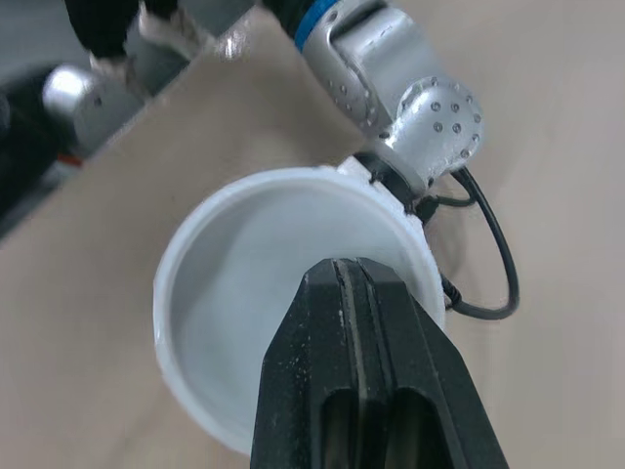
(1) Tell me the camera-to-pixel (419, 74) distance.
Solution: Approx. 21.7 cm.
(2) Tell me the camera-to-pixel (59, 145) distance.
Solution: Approx. 35.1 cm.
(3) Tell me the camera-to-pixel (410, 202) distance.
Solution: Approx. 21.3 cm.
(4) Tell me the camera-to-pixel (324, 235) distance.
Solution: Approx. 9.9 cm.
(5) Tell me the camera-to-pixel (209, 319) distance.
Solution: Approx. 9.5 cm.
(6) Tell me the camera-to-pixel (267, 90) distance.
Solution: Approx. 28.6 cm.
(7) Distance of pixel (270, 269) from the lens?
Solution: Approx. 10.2 cm.
